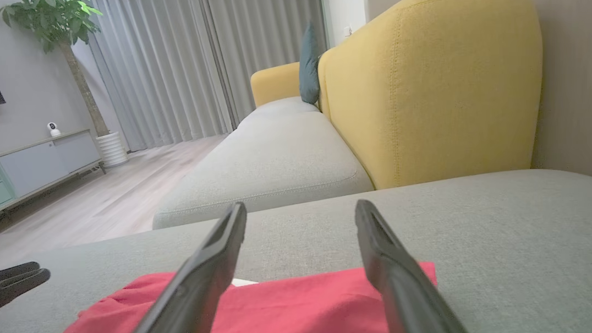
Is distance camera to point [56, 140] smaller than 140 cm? No.
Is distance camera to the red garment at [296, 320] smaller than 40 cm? Yes.
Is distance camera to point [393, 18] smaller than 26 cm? No.
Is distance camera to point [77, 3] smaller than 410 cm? Yes.
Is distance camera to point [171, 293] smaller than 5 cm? No.
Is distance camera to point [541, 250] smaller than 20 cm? No.
